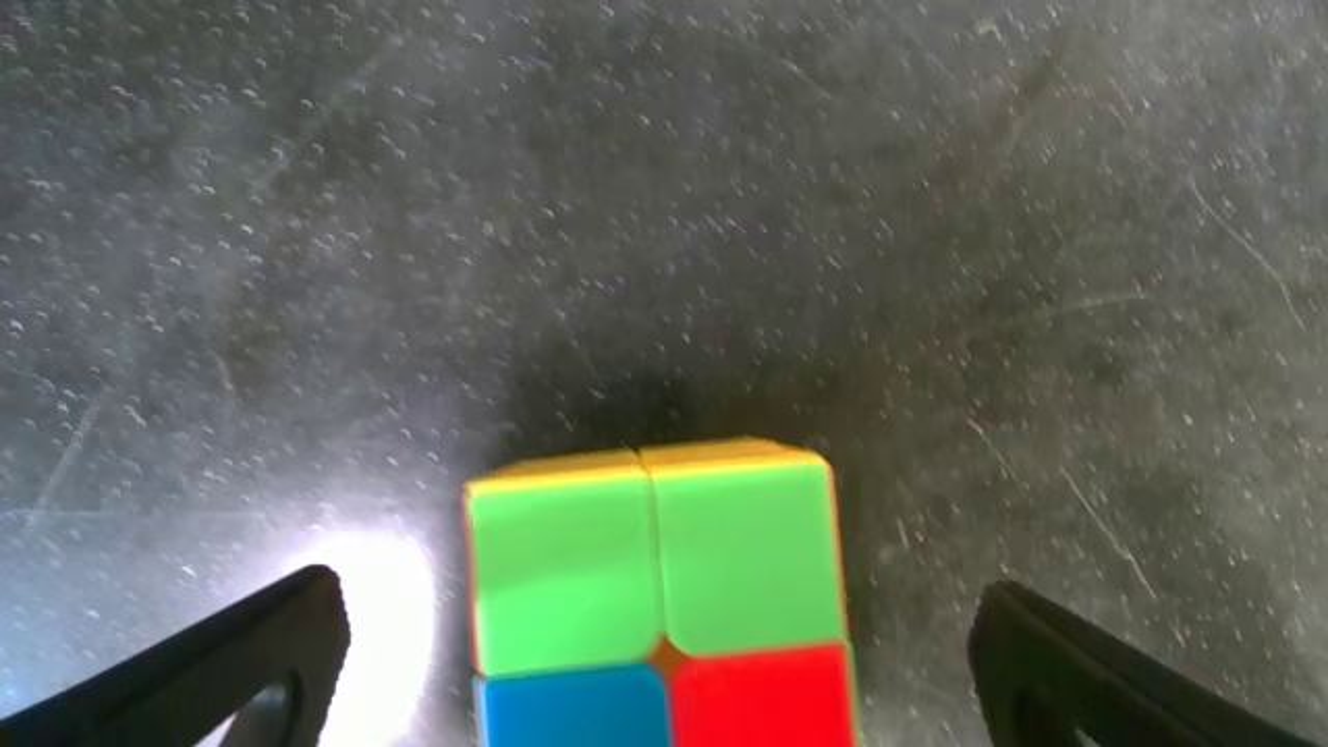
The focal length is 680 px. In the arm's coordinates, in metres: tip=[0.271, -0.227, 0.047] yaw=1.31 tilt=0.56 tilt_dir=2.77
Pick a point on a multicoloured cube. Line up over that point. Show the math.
Multicoloured cube: pixel (660, 642)
Going straight down, the gripper lands at: (662, 588)
Offset right in the image ≈ -0.001 m
Offset up in the image ≈ -0.005 m
Image right, in the arm's axes = (cos(yaw), sin(yaw)) = (cos(1.31), sin(1.31)) = (0.258, 0.966)
Image up, in the arm's axes = (-sin(yaw), cos(yaw)) = (-0.966, 0.258)
Move = offset right × image right + offset up × image up = -0.001 × (0.258, 0.966) + (-0.005) × (-0.966, 0.258) = (0.005, -0.002) m
Target = tip + move = (0.271, -0.227) + (0.005, -0.002) = (0.276, -0.229) m
Distance to move = √(0.005² + (-0.002)²) = 0.005 m
Lined up to begin with (within 0.02 m)? 0.005 < 0.02, so yes
